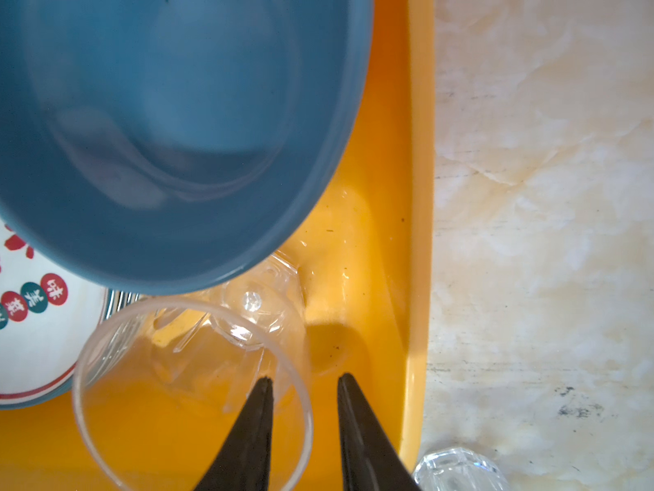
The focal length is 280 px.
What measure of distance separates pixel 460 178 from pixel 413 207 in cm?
8.7

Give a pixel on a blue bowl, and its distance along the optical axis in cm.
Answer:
(135, 128), 9.2 cm

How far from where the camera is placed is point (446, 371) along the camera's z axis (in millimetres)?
192

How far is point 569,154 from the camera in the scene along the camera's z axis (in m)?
0.16

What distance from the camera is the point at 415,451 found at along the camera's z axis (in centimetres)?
11.8

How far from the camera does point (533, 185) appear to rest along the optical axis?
164 millimetres

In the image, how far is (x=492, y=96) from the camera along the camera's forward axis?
15.3cm

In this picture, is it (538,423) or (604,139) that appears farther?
(538,423)

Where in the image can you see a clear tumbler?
(186, 383)

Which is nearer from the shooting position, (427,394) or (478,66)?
(478,66)

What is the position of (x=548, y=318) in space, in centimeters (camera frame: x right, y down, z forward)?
(13.4, 4.1, 18.3)

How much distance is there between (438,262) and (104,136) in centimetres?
17.4

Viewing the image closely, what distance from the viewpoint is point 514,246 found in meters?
0.17

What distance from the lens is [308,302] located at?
179 mm

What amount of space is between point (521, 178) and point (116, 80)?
19.7cm

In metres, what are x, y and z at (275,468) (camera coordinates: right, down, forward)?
(-0.027, 0.104, 0.141)

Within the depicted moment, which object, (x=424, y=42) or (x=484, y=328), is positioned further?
(x=484, y=328)

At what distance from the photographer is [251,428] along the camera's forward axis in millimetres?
70

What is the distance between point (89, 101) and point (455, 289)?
19.8 centimetres
